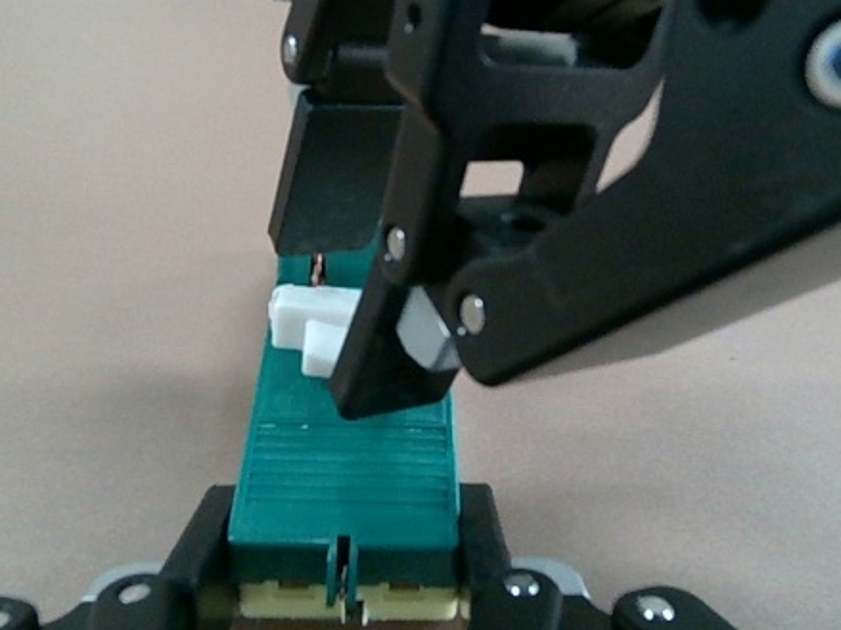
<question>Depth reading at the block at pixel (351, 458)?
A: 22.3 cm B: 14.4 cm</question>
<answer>B: 14.4 cm</answer>
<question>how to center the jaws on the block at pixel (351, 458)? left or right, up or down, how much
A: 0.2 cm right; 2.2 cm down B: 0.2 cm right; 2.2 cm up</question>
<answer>B: 0.2 cm right; 2.2 cm up</answer>
